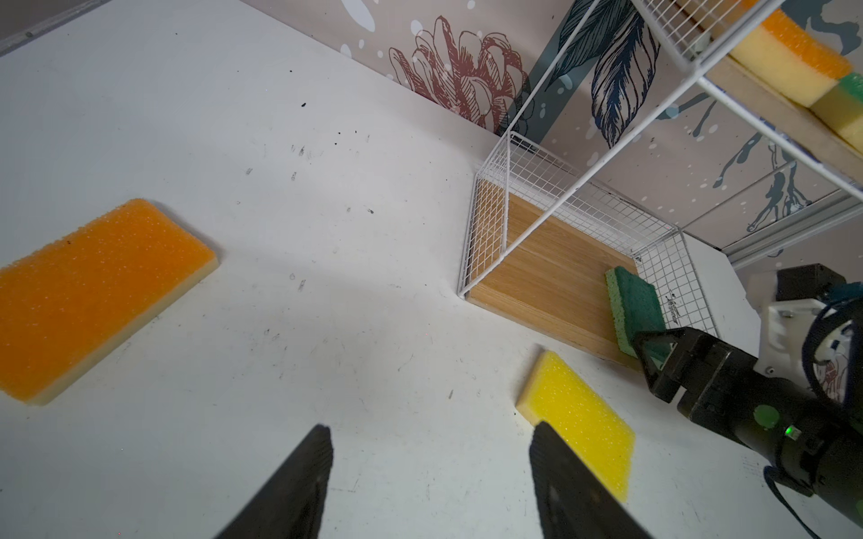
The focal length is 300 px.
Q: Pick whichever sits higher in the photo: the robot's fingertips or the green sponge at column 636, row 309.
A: the green sponge at column 636, row 309
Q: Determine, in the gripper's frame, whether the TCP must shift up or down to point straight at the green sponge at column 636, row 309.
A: down
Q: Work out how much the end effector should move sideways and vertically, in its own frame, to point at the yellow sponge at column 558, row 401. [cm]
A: 12.6 to the right; 15.3 down
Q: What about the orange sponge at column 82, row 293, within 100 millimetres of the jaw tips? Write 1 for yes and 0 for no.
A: 0
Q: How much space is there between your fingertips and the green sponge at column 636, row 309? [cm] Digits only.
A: 39.6
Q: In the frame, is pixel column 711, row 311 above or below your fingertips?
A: above
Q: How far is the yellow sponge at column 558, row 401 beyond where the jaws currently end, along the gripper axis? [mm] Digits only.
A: 141
